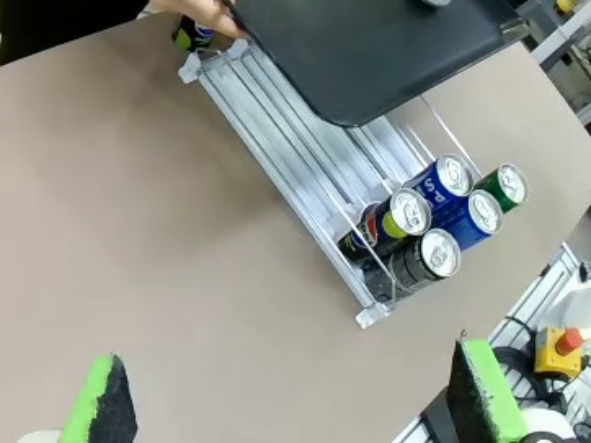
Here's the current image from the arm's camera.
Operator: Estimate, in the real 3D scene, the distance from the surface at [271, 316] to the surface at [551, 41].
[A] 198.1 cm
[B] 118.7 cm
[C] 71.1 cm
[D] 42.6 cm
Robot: [A] 198.1 cm
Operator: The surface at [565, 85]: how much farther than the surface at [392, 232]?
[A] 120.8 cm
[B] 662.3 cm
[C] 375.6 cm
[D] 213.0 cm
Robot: [D] 213.0 cm
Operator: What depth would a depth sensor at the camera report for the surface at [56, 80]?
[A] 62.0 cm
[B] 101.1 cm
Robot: [A] 62.0 cm
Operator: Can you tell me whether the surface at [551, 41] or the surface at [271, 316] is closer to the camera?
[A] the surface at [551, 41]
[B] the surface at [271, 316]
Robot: [B] the surface at [271, 316]
